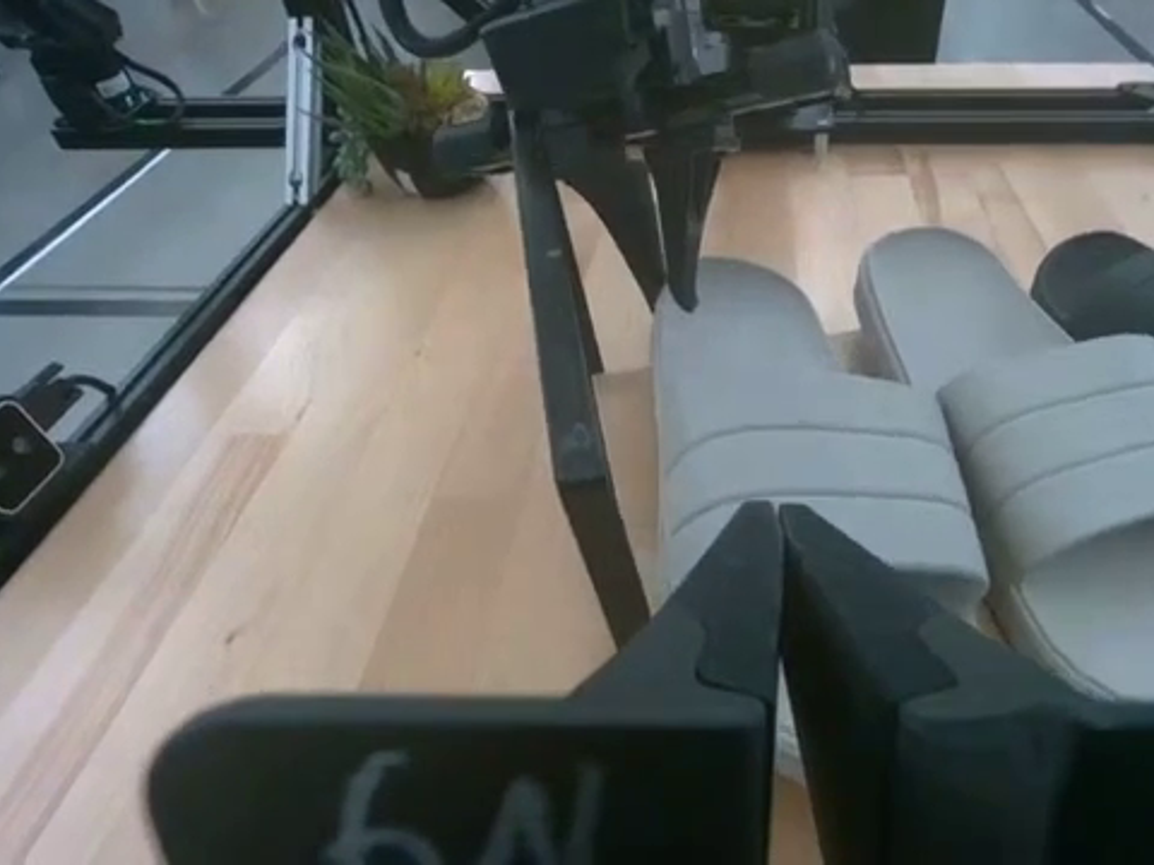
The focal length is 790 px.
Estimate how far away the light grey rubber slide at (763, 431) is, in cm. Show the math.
Real span ~ 10.3 cm
Edges: (656, 421), (950, 449)
Span in the image = sqrt((950 - 656)**2 + (449 - 421)**2) = 295 px
Depth = focal length * real span / span in the image = 790 * 10.3 / 295 = 27.6 cm
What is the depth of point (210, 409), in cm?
44.2
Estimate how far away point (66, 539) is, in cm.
37.6
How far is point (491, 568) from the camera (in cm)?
35.3
